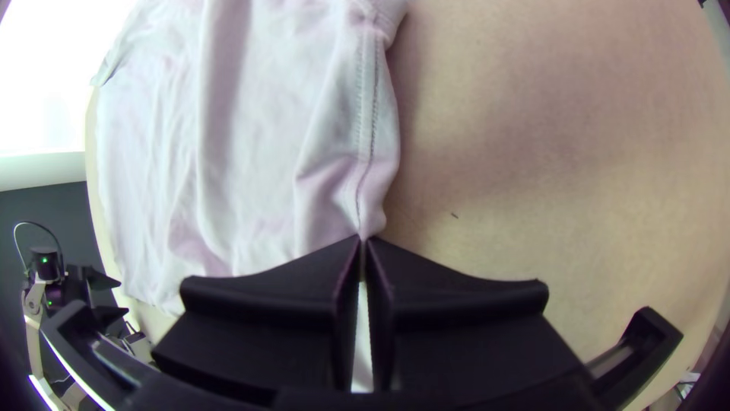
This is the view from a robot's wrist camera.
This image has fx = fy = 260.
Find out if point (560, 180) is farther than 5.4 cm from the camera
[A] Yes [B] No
A
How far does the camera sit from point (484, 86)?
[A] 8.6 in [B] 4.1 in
B
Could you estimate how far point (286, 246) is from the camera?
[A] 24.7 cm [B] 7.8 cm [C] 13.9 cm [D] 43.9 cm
C
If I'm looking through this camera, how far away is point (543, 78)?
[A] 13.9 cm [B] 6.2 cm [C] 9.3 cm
C
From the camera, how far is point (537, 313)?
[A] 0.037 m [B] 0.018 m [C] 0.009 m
A
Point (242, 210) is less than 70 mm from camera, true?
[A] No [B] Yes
A
